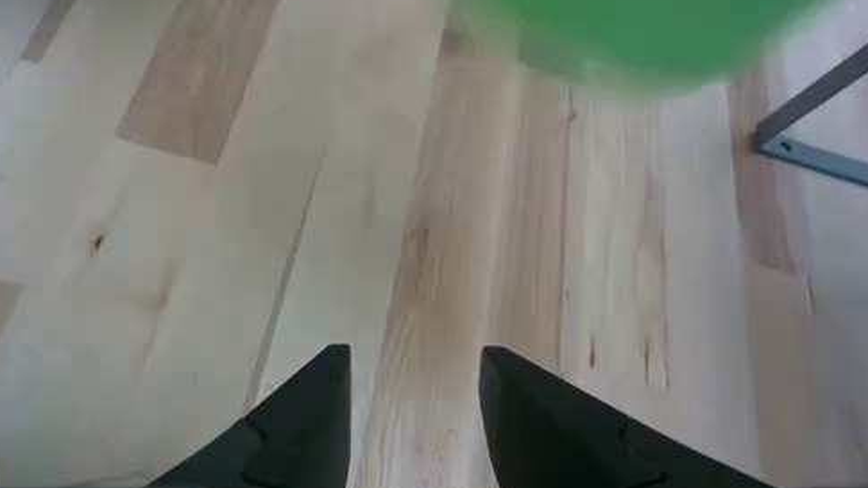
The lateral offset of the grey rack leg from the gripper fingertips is 23.0 cm to the right.
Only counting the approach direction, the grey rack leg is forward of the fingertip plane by 23.5 cm.
